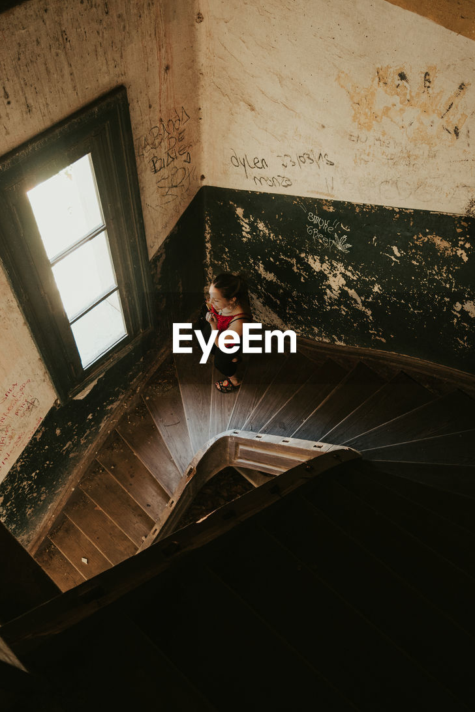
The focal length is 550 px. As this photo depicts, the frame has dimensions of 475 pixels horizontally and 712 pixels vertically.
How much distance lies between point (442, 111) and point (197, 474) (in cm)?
305

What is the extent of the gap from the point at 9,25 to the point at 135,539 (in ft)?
11.8

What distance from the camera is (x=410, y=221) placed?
12.2 feet

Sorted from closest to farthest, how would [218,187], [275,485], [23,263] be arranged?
[275,485], [23,263], [218,187]

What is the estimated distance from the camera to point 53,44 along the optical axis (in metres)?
2.76

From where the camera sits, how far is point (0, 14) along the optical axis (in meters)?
2.40

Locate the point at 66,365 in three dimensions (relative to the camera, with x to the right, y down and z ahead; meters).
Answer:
(-1.19, 0.07, 3.80)

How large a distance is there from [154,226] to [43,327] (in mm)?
1316

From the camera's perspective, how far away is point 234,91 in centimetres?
402

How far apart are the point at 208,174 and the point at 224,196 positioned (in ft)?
0.74

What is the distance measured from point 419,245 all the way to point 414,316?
604 millimetres

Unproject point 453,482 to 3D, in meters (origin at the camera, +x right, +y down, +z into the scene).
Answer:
(1.25, 0.73, 3.24)

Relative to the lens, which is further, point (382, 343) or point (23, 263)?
point (382, 343)

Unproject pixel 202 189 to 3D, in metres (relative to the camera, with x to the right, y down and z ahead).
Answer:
(-0.30, -1.45, 4.72)

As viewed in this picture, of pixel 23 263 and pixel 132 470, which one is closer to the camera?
pixel 23 263

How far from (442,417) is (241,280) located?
5.90 feet

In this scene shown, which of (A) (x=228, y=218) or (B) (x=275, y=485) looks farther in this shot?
(A) (x=228, y=218)

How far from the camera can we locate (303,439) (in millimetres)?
4128

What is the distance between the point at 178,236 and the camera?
4.65 m

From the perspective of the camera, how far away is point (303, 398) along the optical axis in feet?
15.0

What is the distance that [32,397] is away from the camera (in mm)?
3616

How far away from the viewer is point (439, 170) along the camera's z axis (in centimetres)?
336

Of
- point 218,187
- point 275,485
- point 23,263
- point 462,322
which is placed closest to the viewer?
point 275,485
